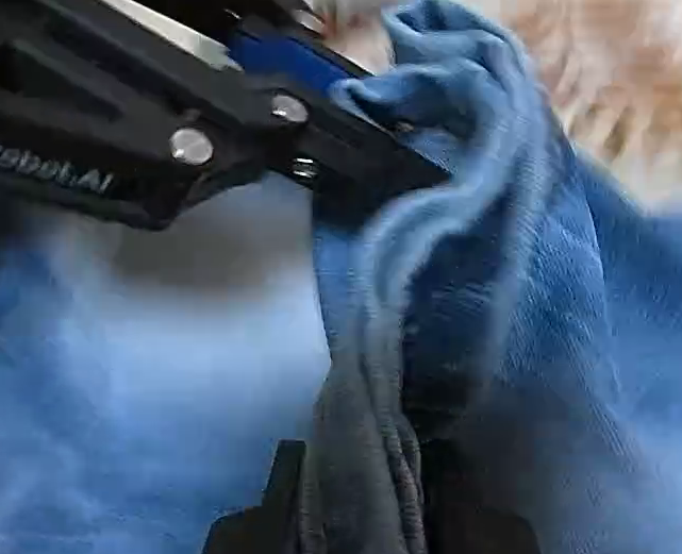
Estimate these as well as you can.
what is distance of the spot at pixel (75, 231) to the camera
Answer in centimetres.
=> Roughly 20.9 centimetres.
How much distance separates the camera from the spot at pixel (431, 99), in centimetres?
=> Roughly 13.6 centimetres.
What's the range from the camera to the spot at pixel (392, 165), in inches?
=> Roughly 5.1 inches.
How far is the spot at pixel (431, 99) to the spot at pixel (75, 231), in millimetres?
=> Roughly 133 millimetres.
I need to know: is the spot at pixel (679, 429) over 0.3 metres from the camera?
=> No.
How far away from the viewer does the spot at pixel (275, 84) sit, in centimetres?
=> Roughly 11.1 centimetres.
